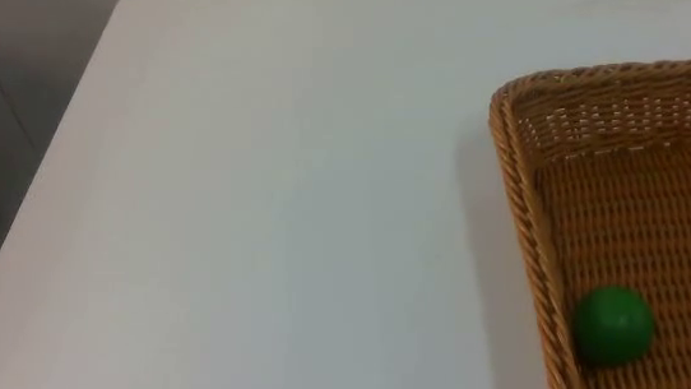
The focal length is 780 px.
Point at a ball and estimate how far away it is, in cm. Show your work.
Location: (611, 323)
Edge pixels: (606, 287), (621, 364)
Size in pixels = √((621 − 606)² + (364 − 287)²) = 78 px
True size ≈ 4.4 cm
Depth = focal length × true size ÷ size in pixels = 780 × 4.4 ÷ 78 = 44.0 cm
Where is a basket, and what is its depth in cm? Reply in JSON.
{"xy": [522, 213], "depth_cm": 47.3}
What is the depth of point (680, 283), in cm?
49.5
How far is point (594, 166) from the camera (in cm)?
57.0
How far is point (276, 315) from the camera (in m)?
0.504
